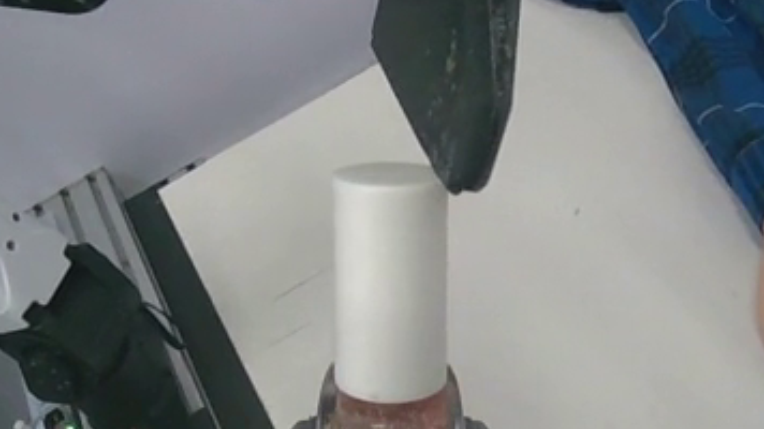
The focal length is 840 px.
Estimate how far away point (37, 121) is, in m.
0.771
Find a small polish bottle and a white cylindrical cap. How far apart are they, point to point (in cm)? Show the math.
Small polish bottle: at (391, 427), depth ≈ 11.6 cm
White cylindrical cap: at (387, 202), depth ≈ 10.7 cm
Offset across the image ≈ 3.0 cm
Depth offset = 11.6 − 10.7 = 0.9 cm
Distance = √(offset across the image² + depth offset²) = √(3.0² + 0.9²) = 3.1 cm
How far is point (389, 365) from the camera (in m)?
0.115
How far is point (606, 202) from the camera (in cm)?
62.1
